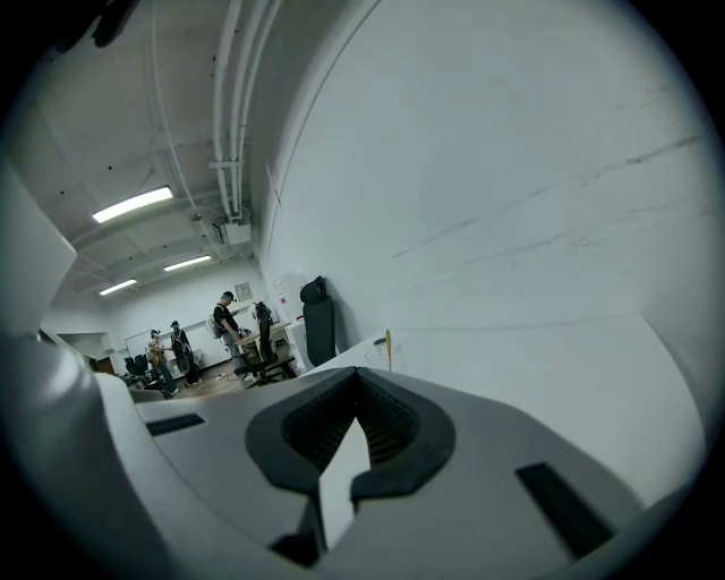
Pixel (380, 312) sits 0.832 m from the camera.
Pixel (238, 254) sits 4.267 m from the camera.
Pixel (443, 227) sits 0.468 m from the camera.
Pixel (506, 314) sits 0.385 m from the camera.
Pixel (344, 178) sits 0.738 m from the camera.
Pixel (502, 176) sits 0.297 m from the camera.
